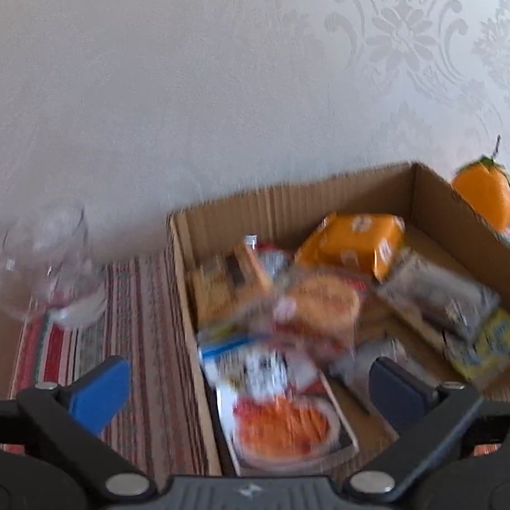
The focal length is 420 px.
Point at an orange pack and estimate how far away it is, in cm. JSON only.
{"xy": [352, 243], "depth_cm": 33.7}
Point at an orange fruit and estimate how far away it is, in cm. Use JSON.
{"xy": [484, 196], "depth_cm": 37.6}
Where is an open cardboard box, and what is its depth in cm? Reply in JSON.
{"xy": [287, 199], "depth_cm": 37.3}
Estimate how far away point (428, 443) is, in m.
0.07
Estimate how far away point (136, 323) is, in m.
0.36
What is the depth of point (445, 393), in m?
0.10
